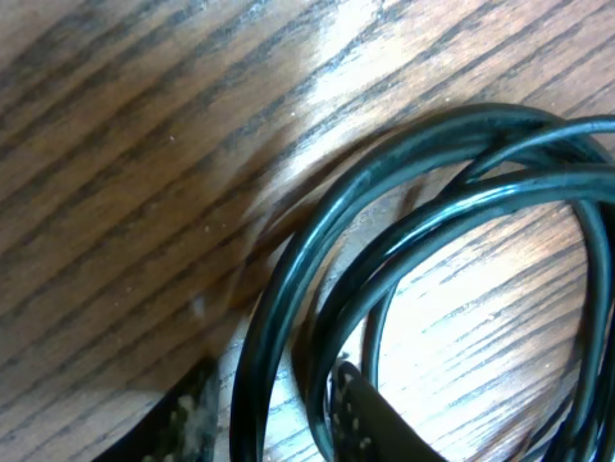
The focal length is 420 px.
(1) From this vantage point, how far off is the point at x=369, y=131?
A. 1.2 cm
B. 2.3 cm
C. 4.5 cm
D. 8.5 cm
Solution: D. 8.5 cm
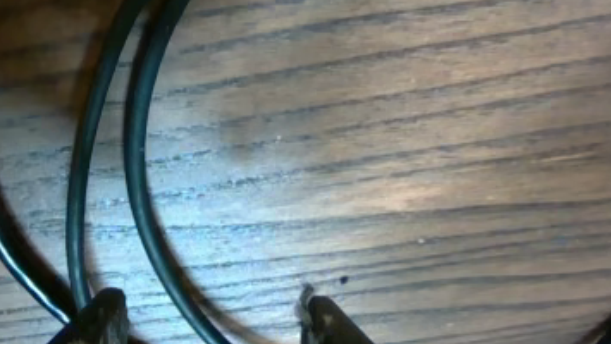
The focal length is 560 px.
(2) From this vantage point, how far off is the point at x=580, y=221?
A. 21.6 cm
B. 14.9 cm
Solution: B. 14.9 cm
